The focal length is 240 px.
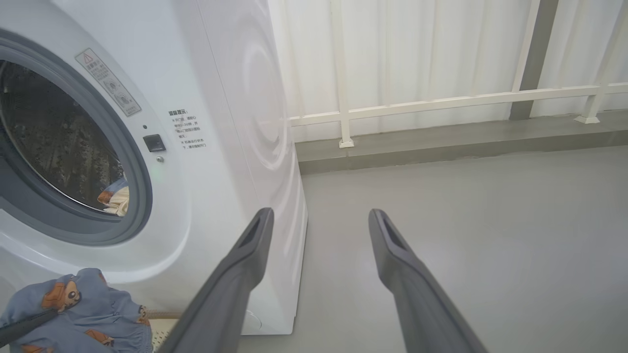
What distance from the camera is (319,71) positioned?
3.799ft

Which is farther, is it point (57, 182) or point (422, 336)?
point (57, 182)

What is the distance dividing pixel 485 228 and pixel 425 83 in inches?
30.20

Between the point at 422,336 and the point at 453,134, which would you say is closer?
the point at 422,336

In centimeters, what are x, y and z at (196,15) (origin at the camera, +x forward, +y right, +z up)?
(25.2, -12.3, 19.2)

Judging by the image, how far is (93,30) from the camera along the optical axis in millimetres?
232

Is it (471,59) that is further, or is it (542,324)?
(471,59)

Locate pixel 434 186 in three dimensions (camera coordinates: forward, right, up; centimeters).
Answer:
(96.3, 49.5, 3.8)

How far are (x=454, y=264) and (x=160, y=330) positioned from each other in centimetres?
71.7

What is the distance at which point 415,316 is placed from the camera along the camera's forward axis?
67mm

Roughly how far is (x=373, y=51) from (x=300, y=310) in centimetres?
112.6

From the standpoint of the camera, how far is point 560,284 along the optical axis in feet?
1.767

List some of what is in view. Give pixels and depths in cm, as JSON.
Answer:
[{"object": "drum", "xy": [54, 142], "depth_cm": 56.9}]

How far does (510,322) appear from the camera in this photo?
1.609 ft

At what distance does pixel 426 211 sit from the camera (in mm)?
841

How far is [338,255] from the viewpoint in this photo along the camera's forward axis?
73.4 centimetres

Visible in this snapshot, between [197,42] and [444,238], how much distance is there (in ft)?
2.498

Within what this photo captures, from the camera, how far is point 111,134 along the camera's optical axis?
0.309 meters
